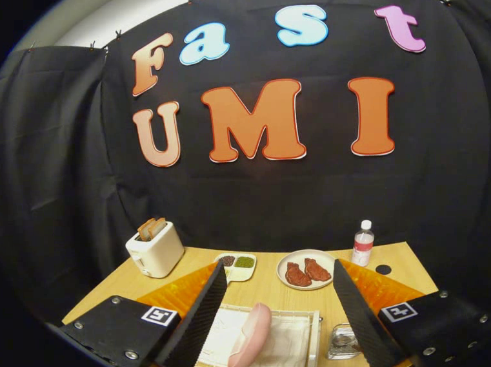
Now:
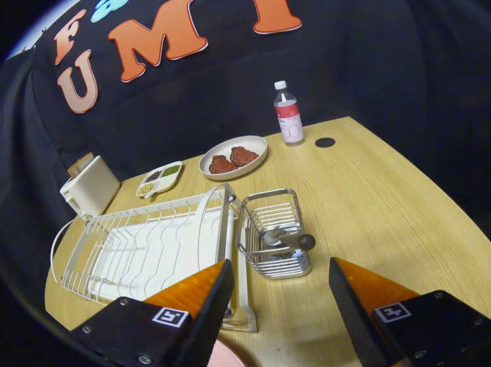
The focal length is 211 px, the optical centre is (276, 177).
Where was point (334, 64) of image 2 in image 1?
[407, 193]
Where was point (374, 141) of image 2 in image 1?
[419, 272]
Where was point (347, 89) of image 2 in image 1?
[409, 214]
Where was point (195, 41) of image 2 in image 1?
[294, 146]
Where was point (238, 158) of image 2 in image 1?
[311, 272]
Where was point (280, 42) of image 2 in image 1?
[371, 165]
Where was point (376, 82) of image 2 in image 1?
[434, 209]
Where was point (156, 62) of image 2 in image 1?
[250, 155]
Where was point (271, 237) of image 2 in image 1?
[342, 347]
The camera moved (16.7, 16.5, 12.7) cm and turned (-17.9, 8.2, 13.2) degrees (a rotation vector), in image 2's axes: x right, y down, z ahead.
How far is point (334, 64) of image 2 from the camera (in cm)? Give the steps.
Match in image 1: (407, 193)
Lens distortion: too large to triangulate
Estimated depth ~ 55.6 cm
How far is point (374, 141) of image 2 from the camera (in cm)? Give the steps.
Match in image 1: (419, 272)
Lens distortion: too large to triangulate
Estimated depth ~ 47.2 cm
